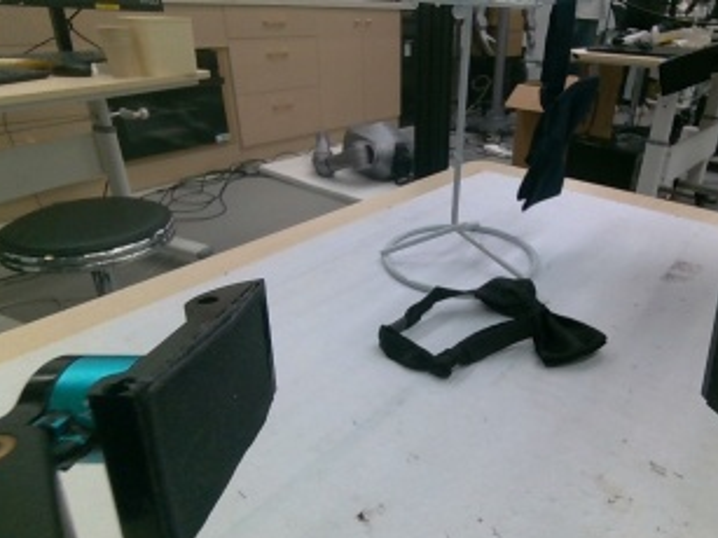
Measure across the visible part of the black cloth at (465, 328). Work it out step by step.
Physical size ≈ 12.9 cm
Opposite edges: (379, 338), (567, 318)
Apparent size = √((567 − 379)² + (338 − 318)²) = 189 px
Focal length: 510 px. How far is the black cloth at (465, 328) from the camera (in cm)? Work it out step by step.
Depth = focal length × physical size / apparent size = 510 × 12.9 / 189 = 34.8 cm
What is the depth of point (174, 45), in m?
1.407
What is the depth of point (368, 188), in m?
2.392
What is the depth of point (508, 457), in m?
0.257
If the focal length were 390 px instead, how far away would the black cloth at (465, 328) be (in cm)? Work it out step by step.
Depth = focal length × physical size / apparent size = 390 × 12.9 / 189 = 26.6 cm
